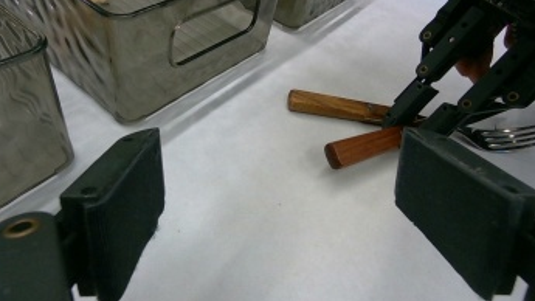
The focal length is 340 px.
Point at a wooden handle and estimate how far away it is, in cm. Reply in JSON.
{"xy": [307, 103], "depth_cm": 24.5}
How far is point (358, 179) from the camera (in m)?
0.22
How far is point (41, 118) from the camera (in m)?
0.15
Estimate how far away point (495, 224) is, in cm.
6.8
